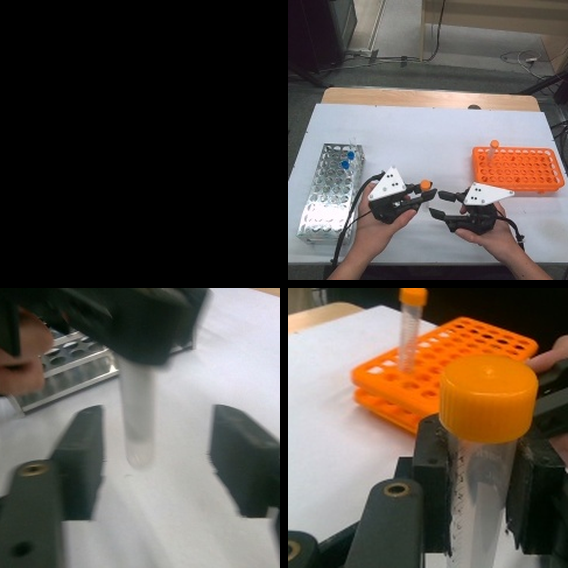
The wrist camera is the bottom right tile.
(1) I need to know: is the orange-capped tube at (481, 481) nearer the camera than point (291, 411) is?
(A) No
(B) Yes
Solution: (B)
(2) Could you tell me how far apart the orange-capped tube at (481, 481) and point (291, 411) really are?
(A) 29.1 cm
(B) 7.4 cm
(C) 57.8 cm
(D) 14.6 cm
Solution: (A)
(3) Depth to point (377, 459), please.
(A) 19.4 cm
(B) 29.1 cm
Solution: (B)
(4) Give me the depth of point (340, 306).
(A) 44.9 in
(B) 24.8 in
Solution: (B)
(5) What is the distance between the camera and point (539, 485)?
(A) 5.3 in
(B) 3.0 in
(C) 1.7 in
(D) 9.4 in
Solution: (B)
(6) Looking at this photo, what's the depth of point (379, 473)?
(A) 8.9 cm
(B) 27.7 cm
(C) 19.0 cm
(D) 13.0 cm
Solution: (B)
